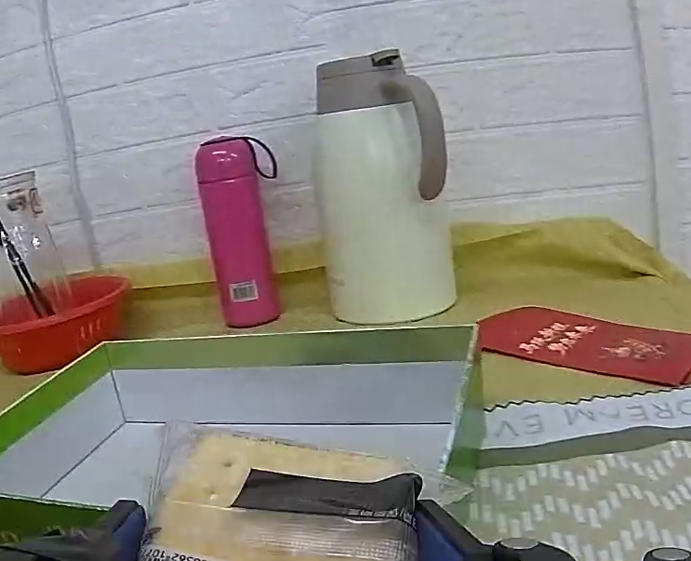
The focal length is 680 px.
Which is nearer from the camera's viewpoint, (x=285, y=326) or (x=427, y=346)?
(x=427, y=346)

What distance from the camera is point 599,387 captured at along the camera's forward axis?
46.9 cm

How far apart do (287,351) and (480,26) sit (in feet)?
1.500

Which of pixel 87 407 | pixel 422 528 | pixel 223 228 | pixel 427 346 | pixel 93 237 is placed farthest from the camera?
pixel 93 237

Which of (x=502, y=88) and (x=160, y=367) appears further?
(x=502, y=88)

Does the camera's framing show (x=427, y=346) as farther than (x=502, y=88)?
No

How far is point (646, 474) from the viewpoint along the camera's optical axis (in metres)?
0.355

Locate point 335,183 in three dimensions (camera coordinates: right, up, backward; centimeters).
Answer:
(-0.9, 9.5, -67.8)

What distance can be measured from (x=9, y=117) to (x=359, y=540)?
81.9 cm

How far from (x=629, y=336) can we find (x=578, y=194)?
0.255 metres

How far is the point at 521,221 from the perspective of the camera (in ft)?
2.535

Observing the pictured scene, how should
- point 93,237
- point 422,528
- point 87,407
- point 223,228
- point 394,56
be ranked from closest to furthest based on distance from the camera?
point 422,528 < point 87,407 < point 394,56 < point 223,228 < point 93,237

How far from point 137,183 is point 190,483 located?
0.709 meters

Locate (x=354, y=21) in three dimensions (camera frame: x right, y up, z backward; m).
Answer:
(0.014, 0.285, -0.729)

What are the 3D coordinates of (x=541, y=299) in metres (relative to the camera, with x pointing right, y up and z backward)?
(0.197, -0.016, -0.678)

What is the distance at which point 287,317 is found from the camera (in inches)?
29.63

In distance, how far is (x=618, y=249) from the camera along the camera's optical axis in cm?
73.1

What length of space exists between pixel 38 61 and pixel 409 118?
459 millimetres

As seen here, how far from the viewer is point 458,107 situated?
29.36 inches

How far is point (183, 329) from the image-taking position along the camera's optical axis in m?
0.748

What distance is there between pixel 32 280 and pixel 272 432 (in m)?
0.384

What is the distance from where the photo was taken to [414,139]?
650 millimetres

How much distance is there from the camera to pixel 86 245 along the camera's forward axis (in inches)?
32.19
